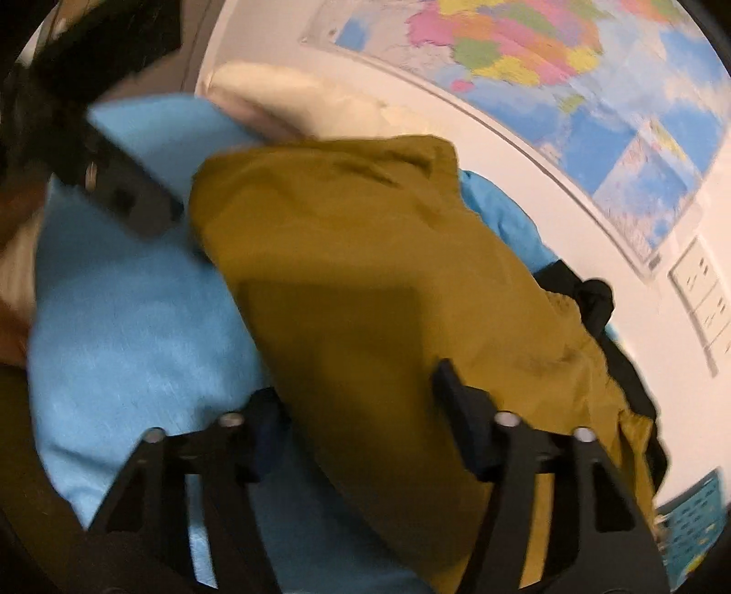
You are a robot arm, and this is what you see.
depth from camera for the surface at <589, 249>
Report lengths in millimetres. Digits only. 332
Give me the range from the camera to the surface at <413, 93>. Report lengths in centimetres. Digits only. 41.3
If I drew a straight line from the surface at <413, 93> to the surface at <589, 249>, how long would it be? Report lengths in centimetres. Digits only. 40.3
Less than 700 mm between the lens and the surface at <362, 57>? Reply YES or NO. YES
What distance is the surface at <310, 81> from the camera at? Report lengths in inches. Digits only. 13.3
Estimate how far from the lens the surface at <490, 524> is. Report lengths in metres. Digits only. 0.039
